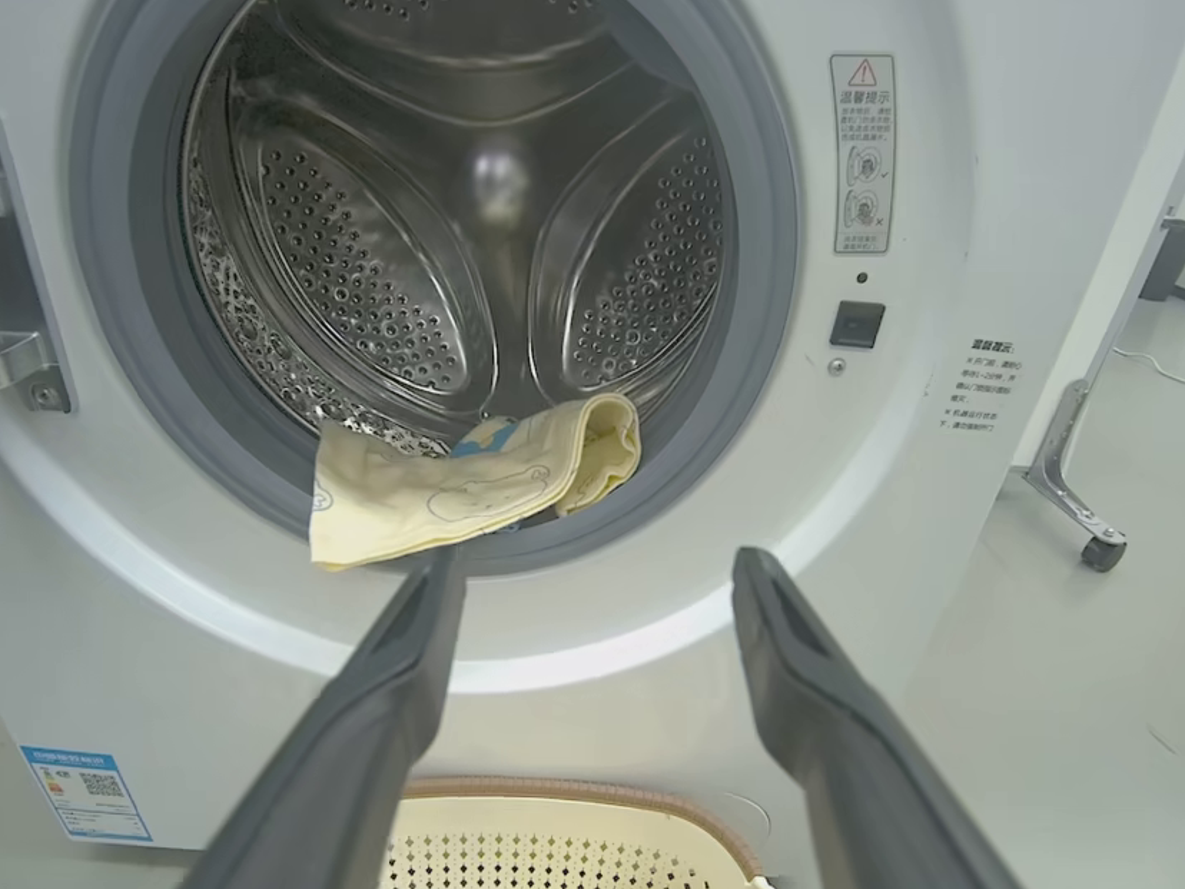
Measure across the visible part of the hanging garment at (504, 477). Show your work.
True span: about 18.1 cm
Edge pixels: (312, 496), (638, 464)
Span in the image = sqrt((638 - 312)^2 + (496 - 464)^2) = 328 px
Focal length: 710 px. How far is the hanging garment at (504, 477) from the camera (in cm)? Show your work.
Distance from the camera = focal length * true span / span in the image = 710 * 18.1 / 328 = 39.2 cm
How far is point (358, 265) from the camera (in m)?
0.433
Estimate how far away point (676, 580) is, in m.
0.417
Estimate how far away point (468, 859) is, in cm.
48.7
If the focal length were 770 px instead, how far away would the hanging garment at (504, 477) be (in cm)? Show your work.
Distance from the camera = focal length * true span / span in the image = 770 * 18.1 / 328 = 42.5 cm
